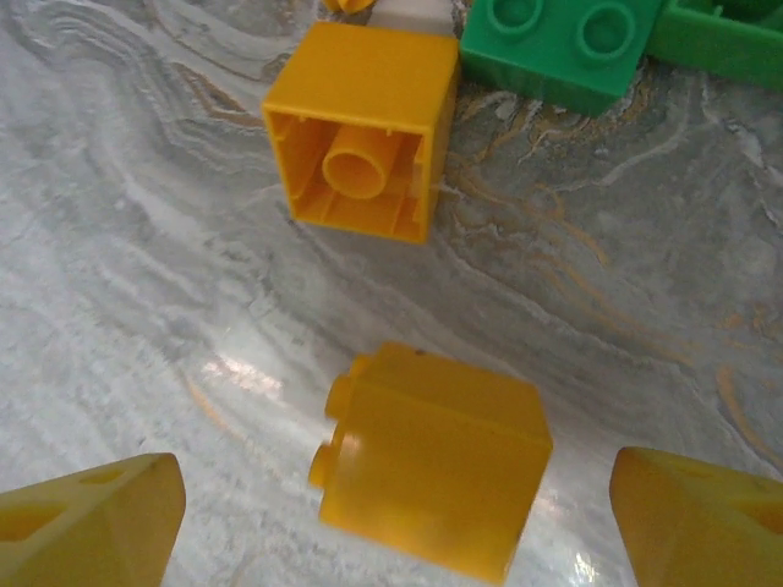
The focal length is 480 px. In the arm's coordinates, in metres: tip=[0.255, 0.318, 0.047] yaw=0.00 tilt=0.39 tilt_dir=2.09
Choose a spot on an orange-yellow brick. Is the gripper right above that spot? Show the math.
Orange-yellow brick: pixel (428, 470)
Spot straight below the gripper: (398, 474)
Gap right in the image ~ 0.006 m
Gap up in the image ~ 0.003 m
Image right, in the arm's axes = (cos(yaw), sin(yaw)) = (cos(0.00), sin(0.00)) = (1.000, 0.000)
Image up, in the arm's axes = (-sin(yaw), cos(yaw)) = (0.000, 1.000)
Move = gap right * image right + gap up * image up = 0.006 * (1.000, 0.000) + 0.003 * (0.000, 1.000) = (0.006, 0.003) m
New position = tip + move = (0.255, 0.318) + (0.006, 0.003) = (0.261, 0.321) m
Distance to move = sqrt(0.006**2 + 0.003**2) = 0.007 m
Lined up (within 0.02 m)? 0.007 < 0.02, so yes
